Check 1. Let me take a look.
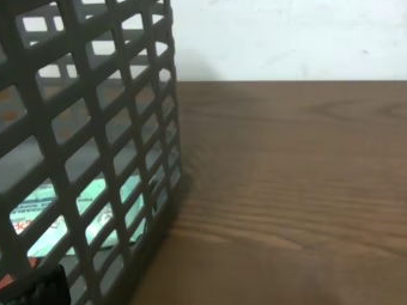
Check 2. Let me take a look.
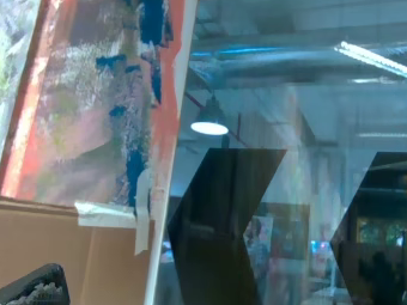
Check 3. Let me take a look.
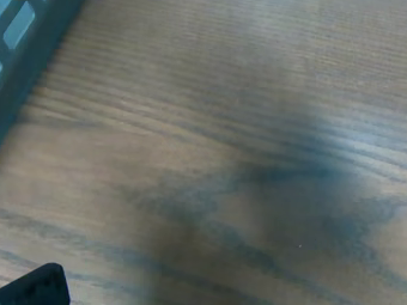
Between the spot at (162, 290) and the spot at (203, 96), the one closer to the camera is the spot at (162, 290).
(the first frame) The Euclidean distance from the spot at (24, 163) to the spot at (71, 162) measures 32 mm.
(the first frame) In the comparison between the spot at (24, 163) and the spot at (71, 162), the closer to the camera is the spot at (24, 163).
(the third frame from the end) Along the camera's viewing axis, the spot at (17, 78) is 157 mm out.
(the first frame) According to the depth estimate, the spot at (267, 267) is 305 mm from the camera.
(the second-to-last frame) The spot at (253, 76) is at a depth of 1021 mm.
